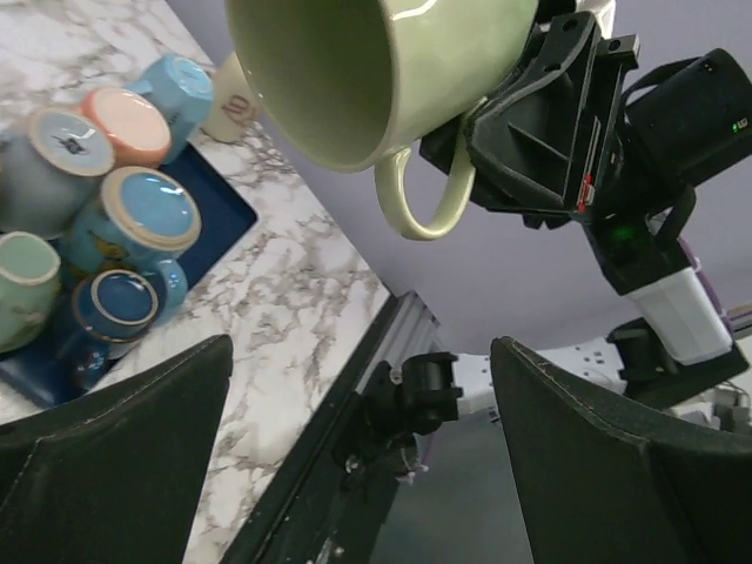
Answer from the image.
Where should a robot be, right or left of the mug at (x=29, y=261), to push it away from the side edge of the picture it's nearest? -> Left.
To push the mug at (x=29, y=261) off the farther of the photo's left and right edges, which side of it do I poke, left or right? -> Left.
